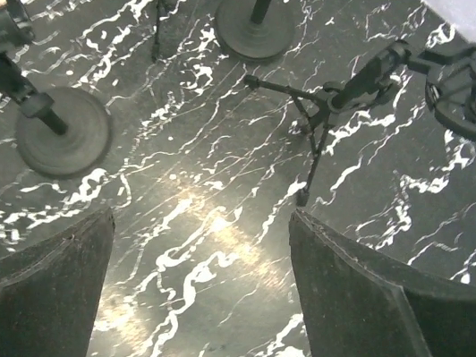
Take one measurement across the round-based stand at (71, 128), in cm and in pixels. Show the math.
Actual size: about 11.5 cm
Endpoints: (29, 165), (100, 103)
Apparent size = sqrt((100 - 29)^2 + (165 - 103)^2) = 94 px
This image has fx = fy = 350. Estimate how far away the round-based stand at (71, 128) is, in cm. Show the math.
Distance = focal length * actual size / apparent size = 350 * 11.5 / 94 = 42.8 cm
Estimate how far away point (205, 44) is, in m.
0.47
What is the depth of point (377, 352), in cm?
7.4
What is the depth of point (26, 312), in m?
0.08
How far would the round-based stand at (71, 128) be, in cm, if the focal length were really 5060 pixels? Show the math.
Distance = focal length * actual size / apparent size = 5060 * 11.5 / 94 = 619.0 cm
